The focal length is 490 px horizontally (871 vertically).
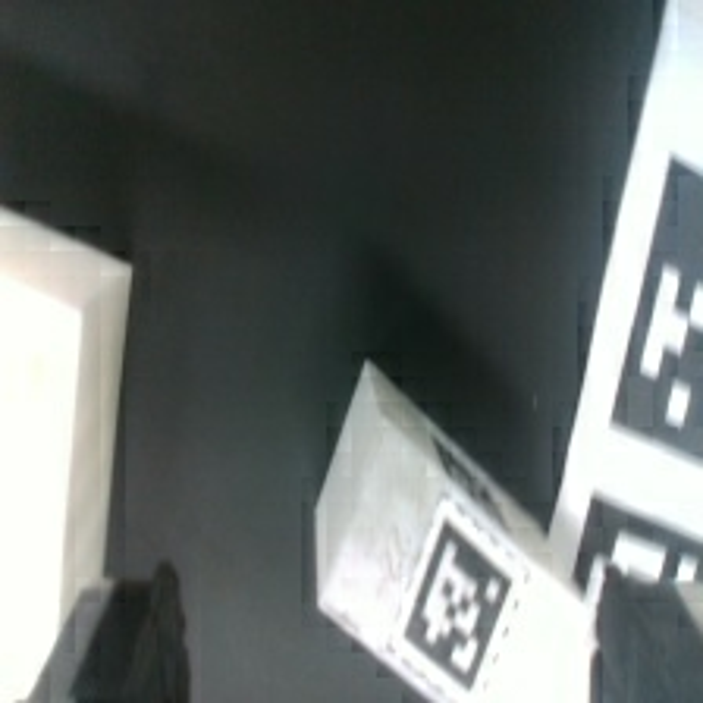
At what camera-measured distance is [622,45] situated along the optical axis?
0.445ft

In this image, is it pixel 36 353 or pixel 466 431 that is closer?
pixel 36 353

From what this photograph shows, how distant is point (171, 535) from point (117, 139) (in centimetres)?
6.1

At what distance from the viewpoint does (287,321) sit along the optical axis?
135mm

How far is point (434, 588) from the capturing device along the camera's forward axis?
0.389 ft

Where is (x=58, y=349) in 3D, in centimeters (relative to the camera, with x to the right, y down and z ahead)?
(-6.1, 0.0, 10.1)

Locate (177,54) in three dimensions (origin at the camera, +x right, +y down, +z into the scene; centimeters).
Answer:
(-4.4, -4.0, 12.3)

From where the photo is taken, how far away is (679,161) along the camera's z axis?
0.14 meters

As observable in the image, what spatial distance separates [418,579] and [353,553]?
0.02 m

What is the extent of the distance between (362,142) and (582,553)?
9.9 cm

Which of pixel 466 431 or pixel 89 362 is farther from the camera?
pixel 466 431

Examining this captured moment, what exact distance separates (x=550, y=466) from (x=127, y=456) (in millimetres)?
122

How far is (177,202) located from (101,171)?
1.8 centimetres

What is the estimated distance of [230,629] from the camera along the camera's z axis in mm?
146

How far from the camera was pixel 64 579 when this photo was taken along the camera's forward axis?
11.1cm

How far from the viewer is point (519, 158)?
13.7 cm

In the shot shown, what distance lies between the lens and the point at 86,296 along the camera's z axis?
10.5cm

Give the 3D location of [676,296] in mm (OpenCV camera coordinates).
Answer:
(95, -8, 148)

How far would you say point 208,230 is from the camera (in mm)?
130

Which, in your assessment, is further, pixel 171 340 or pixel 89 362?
pixel 171 340
